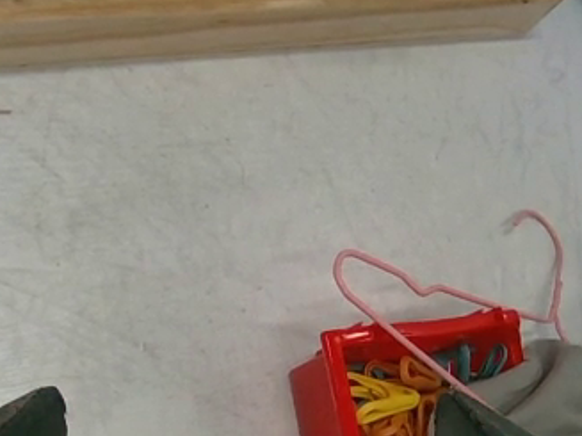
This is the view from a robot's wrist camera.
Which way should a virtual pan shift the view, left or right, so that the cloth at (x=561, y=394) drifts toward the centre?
Right.
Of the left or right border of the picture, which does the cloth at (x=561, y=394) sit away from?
Left.
